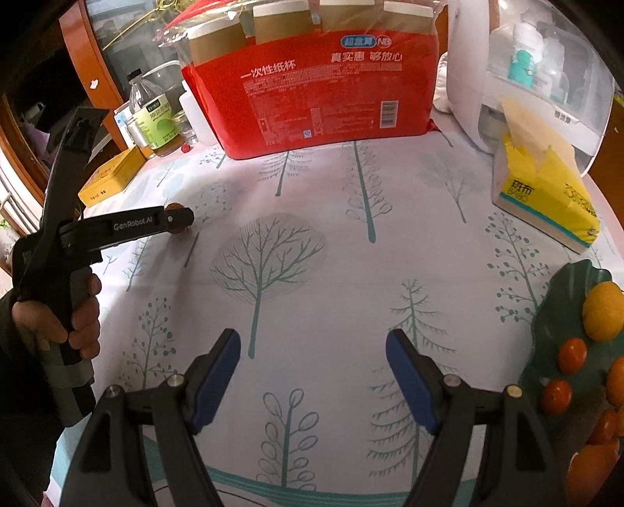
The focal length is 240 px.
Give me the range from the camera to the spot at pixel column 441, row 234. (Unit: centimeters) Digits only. 17.8
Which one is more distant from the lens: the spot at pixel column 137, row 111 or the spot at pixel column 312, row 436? spot at pixel column 137, row 111
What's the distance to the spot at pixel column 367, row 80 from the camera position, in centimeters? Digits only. 18.8
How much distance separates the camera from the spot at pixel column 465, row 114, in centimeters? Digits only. 21.6
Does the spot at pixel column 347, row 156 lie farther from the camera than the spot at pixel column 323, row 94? yes
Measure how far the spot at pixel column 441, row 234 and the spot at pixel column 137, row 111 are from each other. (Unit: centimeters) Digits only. 52.0
